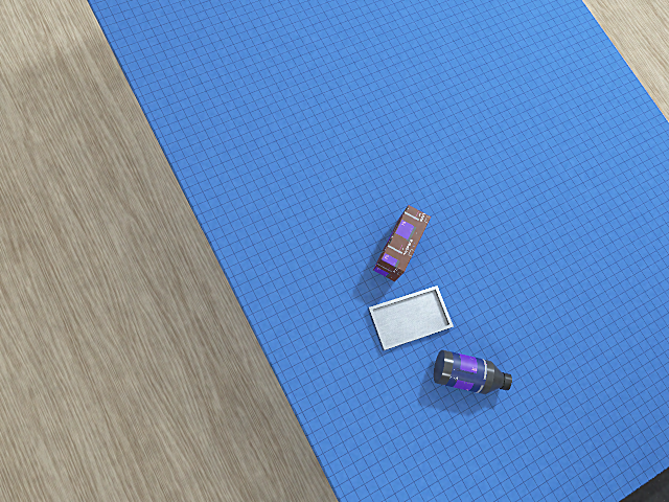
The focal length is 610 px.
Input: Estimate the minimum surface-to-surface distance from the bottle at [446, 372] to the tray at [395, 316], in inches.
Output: 1.4 inches.
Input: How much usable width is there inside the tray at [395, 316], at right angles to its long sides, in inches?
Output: 2.8 inches.
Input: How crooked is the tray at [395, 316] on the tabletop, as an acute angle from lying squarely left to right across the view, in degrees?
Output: 19 deg.
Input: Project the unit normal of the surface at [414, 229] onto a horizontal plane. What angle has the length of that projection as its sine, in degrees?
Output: 0 deg.
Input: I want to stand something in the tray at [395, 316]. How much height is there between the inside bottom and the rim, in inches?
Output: 0.3 inches.
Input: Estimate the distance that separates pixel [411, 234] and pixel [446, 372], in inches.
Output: 9.8 inches.
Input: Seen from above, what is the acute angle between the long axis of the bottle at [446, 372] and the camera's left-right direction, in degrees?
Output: 12 deg.
